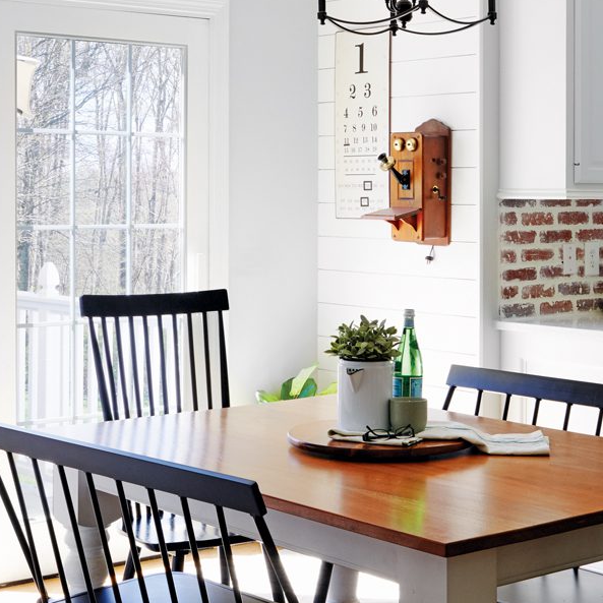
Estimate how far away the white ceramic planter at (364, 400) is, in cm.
274.0
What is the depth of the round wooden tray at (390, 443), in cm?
262.3
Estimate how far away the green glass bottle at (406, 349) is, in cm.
276.2
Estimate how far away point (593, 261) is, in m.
4.70
